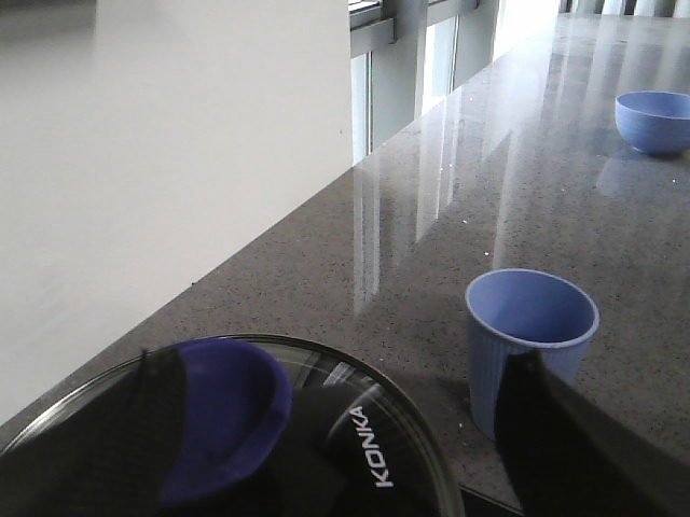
the pale blue ribbed cup seen at 523,309 L/R = right
range to the pale blue ribbed cup seen at 523,309 = 39 centimetres
